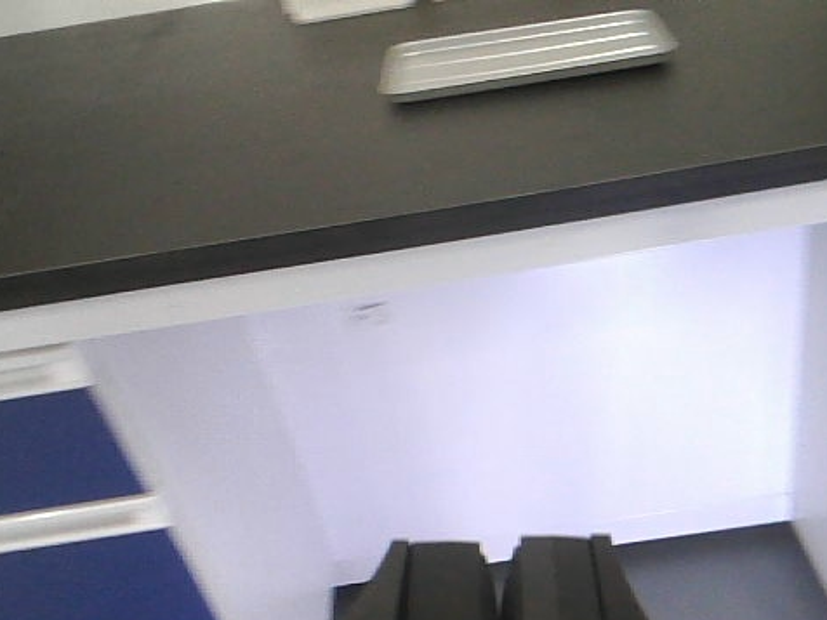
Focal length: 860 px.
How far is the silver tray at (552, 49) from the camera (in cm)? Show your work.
True size ≈ 25.6 cm
Edges: (381, 76), (667, 32)
Apparent size = sqrt((667 - 381)^2 + (76 - 32)^2) = 289 px
Distance = focal length * true size / apparent size = 860 * 25.6 / 289 = 76.2 cm
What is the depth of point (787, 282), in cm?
104.8
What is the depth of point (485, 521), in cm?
125.2
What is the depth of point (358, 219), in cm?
54.6
